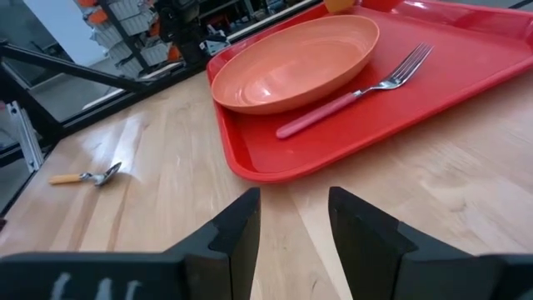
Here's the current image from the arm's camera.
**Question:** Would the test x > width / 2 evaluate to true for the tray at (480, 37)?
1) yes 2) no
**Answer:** 1

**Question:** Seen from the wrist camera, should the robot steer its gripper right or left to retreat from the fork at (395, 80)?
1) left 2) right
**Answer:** 1

